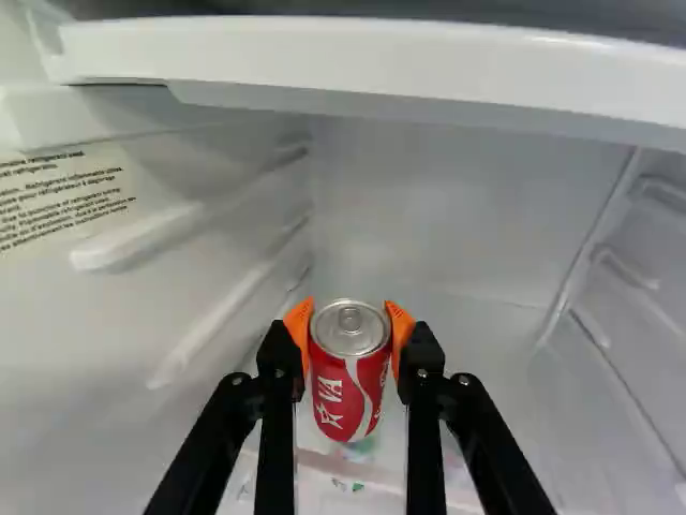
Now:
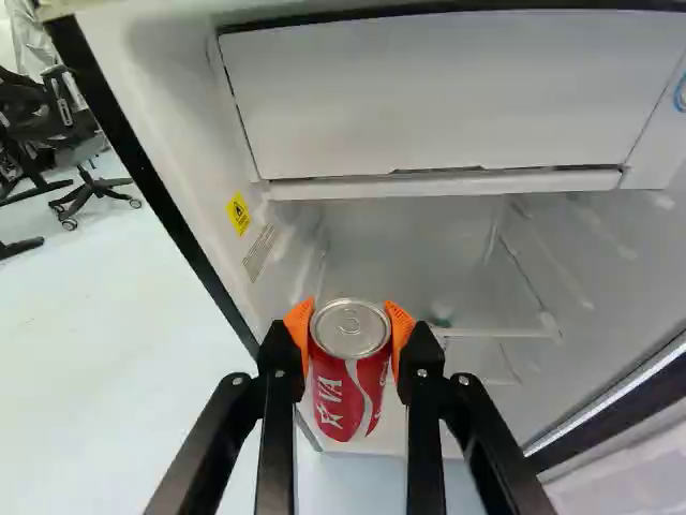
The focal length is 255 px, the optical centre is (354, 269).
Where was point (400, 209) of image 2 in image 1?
[420, 241]
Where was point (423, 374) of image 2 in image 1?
on the gripper
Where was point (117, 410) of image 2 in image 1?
out of view
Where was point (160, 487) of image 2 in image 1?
on the gripper
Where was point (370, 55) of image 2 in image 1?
out of view
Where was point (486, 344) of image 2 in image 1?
hidden
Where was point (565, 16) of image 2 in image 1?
out of view
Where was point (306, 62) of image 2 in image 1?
out of view
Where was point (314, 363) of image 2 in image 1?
moved
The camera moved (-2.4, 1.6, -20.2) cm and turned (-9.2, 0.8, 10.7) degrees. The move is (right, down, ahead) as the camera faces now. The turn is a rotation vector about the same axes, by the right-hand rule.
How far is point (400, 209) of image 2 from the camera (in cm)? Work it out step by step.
In image 1: (420, 241)
Lens distortion: small
Without the rotation = (420, 241) rotated by (9.2, -0.8, -10.7) degrees = (408, 187)
Shift in y = 187 - 209 = -22 px
Pixels from centre = 187 - 269 = -82 px
Depth = (focal length * move down - pixels from centre * move ahead) / shift = (255 * 1.6 - (-82) * (-20.2)) / (-22) = (408 - 1656.4) / (-22) = -1248.4 / (-22) = 56.7 cm
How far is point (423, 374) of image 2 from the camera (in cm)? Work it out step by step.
In image 1: it moves with the camera, so can't triangulate
Estimated depth: about 12.6 cm
